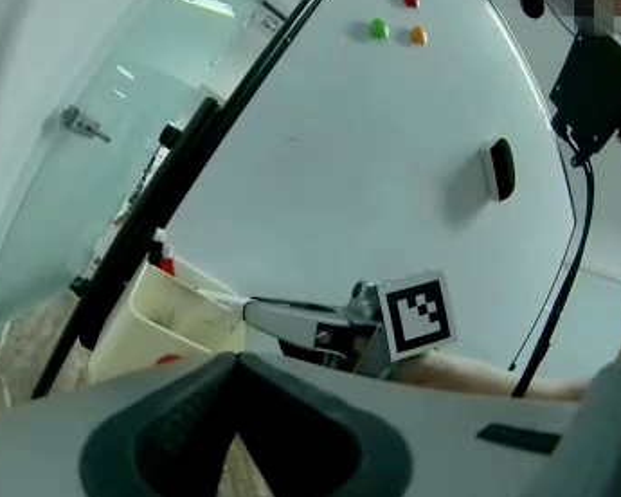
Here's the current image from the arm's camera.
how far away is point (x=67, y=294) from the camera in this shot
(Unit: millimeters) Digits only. 1218
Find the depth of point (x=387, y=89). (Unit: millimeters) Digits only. 343
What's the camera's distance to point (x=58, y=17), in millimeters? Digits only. 295
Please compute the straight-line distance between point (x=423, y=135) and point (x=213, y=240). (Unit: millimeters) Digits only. 339
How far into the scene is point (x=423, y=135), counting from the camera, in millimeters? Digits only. 393
